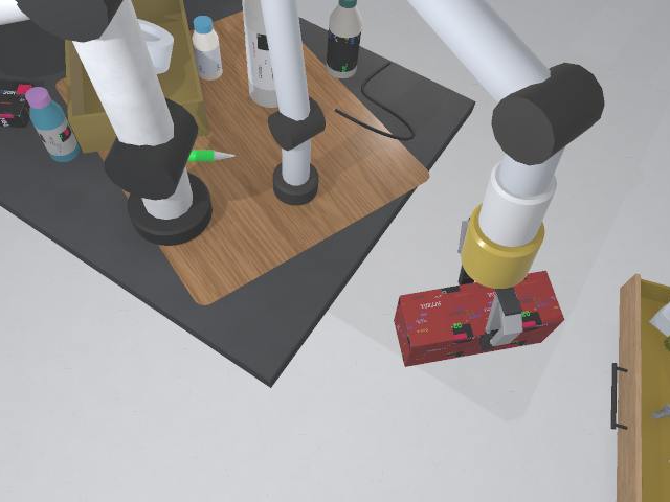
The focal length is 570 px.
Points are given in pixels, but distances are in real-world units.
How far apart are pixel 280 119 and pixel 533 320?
39.9 centimetres

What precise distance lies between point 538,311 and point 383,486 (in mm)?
949

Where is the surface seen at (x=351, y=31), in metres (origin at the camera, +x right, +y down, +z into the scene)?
(0.027, -0.366, 0.956)

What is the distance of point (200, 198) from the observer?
0.840m

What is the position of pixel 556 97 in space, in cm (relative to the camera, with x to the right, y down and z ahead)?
(15.1, -10.5, 39.1)

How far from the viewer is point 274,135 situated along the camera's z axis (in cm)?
78.5

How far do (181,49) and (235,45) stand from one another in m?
0.097

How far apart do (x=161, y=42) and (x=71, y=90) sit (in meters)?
0.165

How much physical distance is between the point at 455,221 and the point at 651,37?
1374 mm

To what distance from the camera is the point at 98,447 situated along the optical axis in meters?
1.440

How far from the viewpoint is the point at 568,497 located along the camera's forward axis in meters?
1.456

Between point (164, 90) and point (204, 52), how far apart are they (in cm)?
9.7

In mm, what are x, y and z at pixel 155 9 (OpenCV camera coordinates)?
(-331, -445, 1056)

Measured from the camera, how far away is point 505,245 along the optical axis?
0.516 meters

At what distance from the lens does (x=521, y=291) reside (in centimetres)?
66.5

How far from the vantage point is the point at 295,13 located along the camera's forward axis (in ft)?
2.137

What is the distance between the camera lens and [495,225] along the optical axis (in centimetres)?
50.2

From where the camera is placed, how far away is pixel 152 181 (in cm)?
71.5
